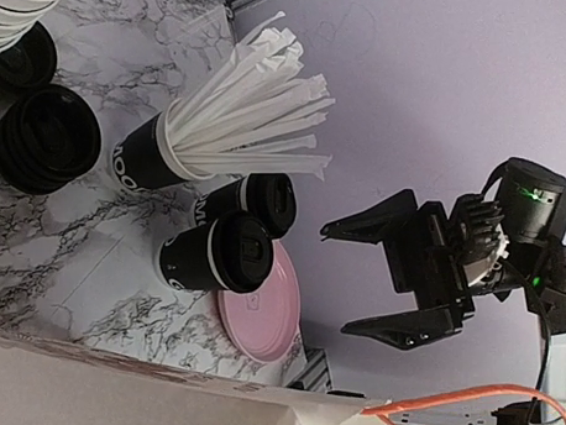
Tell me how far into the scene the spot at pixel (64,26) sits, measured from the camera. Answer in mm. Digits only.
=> 406
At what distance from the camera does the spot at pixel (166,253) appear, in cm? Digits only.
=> 45.6
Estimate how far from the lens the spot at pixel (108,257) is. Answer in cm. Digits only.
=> 41.1
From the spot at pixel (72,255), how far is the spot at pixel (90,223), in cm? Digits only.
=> 4.2
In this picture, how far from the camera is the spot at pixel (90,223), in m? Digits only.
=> 0.400
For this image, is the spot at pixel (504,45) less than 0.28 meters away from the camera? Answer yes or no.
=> no
